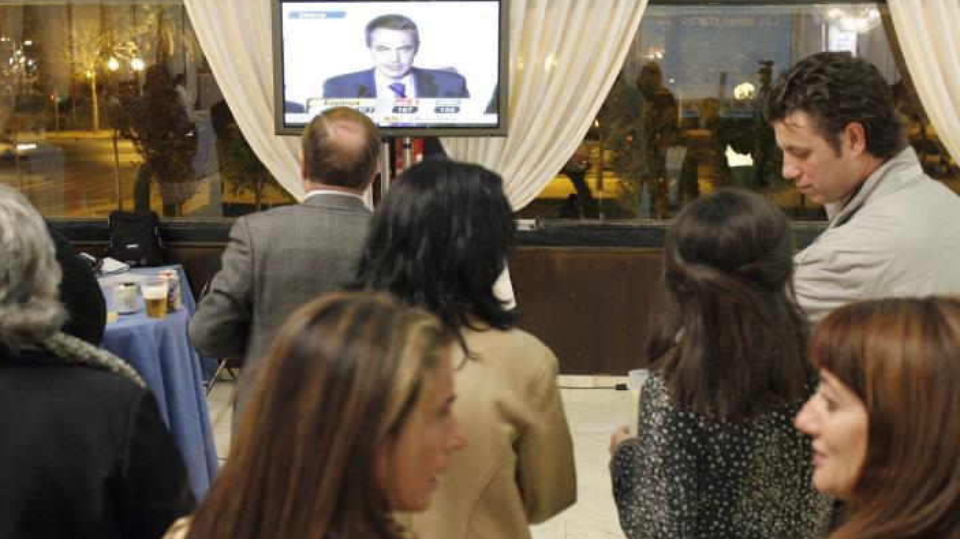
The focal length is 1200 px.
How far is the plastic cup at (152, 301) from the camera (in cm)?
448.0
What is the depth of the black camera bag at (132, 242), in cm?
635.5
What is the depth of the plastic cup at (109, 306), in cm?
471.9
